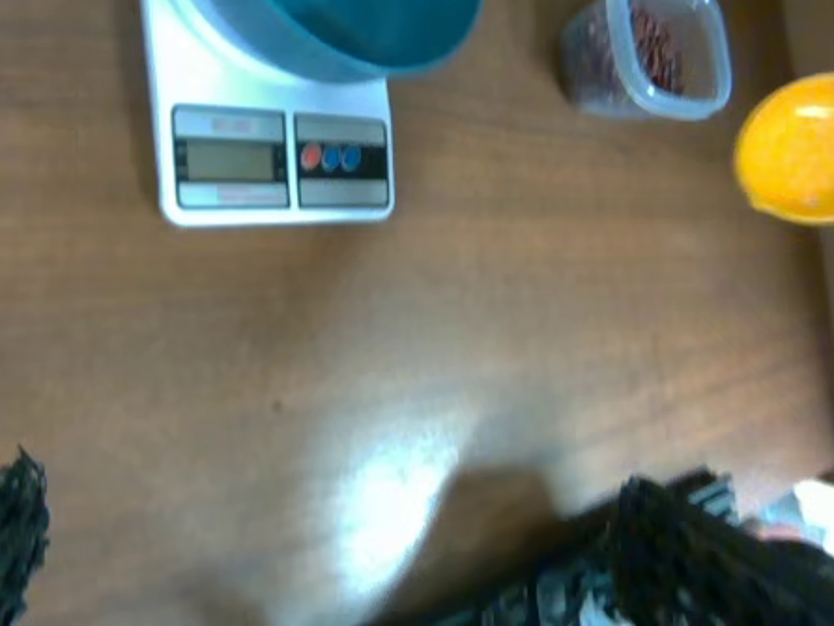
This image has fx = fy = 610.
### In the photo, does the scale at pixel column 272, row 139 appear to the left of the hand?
Yes.

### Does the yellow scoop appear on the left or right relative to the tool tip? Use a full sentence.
To center on the yellow scoop, the arm must translate right.

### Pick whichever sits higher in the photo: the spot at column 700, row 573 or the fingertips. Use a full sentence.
In the photo, the fingertips appear higher than the spot at column 700, row 573.

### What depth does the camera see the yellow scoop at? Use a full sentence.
From where the picture was taken, the yellow scoop is about 0.275 m away.

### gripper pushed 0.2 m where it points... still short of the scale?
Yes.

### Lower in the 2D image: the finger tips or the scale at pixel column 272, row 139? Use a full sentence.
The finger tips are lower in the 2D image.

